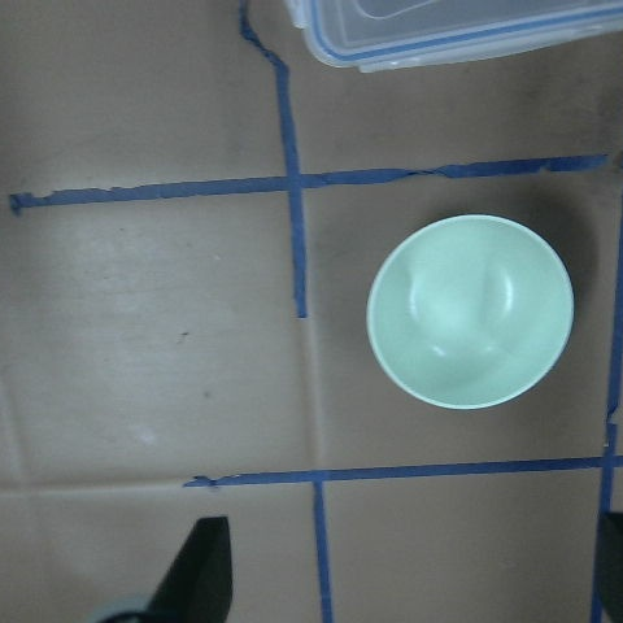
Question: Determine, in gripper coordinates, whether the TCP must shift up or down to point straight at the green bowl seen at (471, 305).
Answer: up

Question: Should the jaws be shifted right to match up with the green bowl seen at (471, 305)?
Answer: yes

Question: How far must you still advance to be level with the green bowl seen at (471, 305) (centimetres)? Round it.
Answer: approximately 29cm

